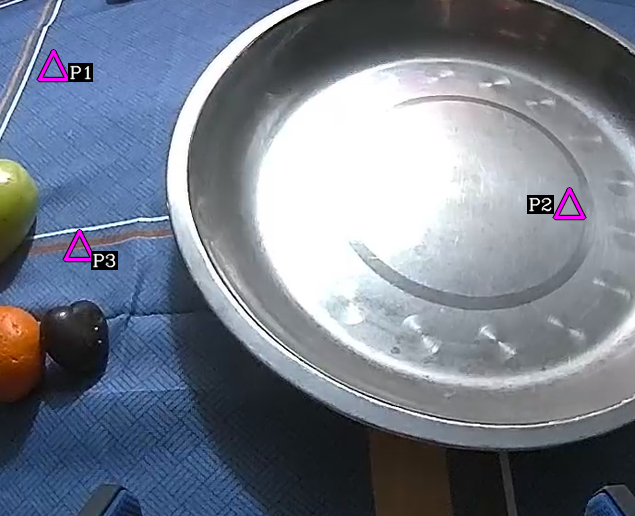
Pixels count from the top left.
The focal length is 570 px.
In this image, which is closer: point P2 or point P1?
point P2

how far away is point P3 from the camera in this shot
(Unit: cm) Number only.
23.2

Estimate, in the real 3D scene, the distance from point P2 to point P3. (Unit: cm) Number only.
21.2

